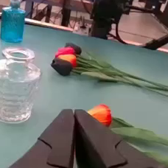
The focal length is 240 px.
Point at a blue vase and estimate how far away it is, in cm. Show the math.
Position in the image: (12, 21)
Opposite edges: (1, 19), (24, 21)
Apparent span = √((24 - 1)² + (21 - 19)²) = 23 px
Real span ≈ 6.1 cm
Depth = focal length · real span / apparent span = 240 · 6.1 / 23 = 63.7 cm
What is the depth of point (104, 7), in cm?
67.1
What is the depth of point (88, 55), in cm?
62.6
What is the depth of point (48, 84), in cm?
46.6
